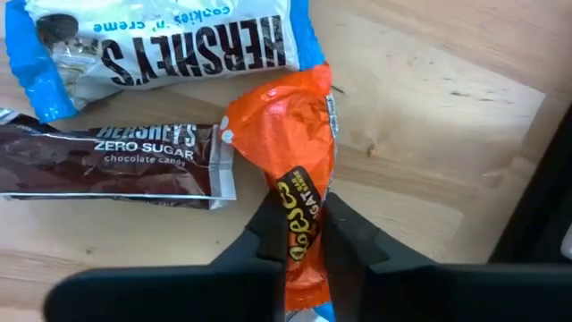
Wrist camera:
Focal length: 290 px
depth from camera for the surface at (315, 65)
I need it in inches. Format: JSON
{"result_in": 3.6}

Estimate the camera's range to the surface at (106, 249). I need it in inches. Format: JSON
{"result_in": 4.2}

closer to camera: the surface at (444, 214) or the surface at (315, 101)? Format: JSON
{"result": "surface at (315, 101)"}

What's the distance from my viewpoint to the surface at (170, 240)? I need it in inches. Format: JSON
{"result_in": 4.3}

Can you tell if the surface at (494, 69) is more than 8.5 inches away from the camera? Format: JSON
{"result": false}

